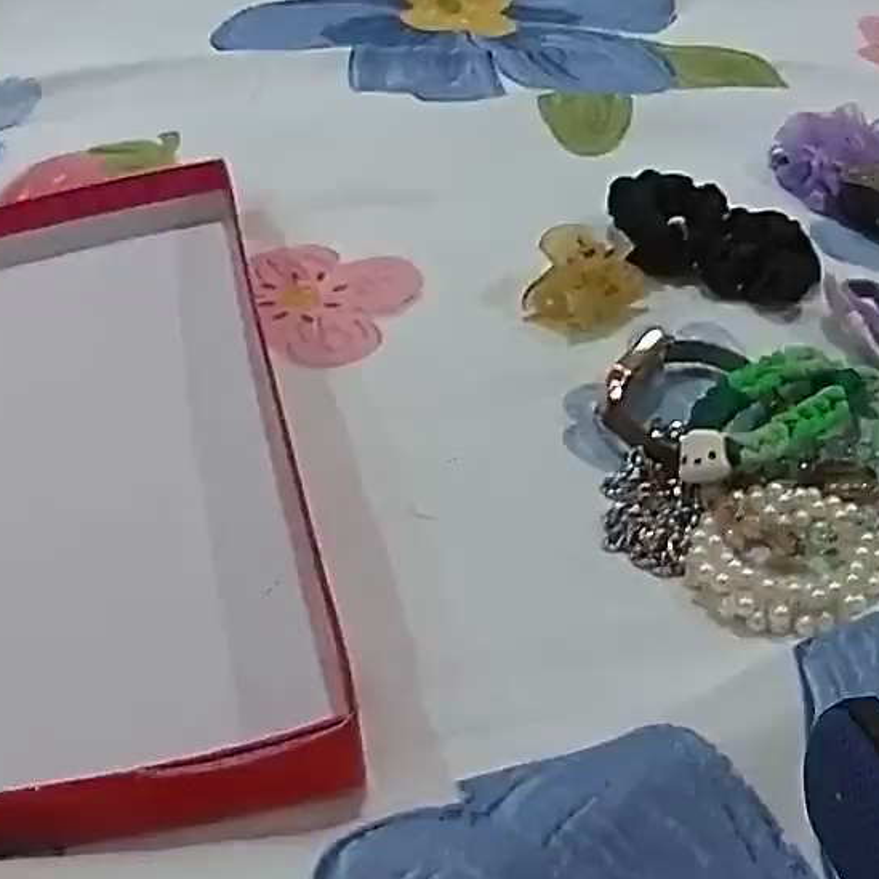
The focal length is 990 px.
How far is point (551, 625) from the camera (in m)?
0.254
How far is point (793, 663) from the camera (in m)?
0.213
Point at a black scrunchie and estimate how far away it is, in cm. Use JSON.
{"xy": [657, 210], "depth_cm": 37.0}
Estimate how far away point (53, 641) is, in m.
0.252
